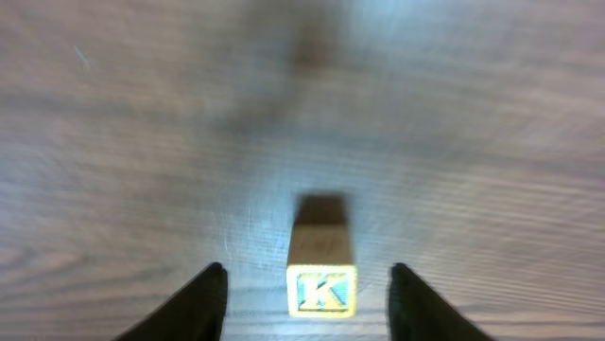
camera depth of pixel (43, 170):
154 millimeters
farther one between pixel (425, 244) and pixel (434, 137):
pixel (425, 244)
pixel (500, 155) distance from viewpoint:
139 millimeters
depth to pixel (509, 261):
160 millimeters
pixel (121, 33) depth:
127 millimeters
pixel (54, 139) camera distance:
148 millimeters
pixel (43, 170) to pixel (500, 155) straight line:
222 millimeters
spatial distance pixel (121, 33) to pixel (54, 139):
65 millimeters
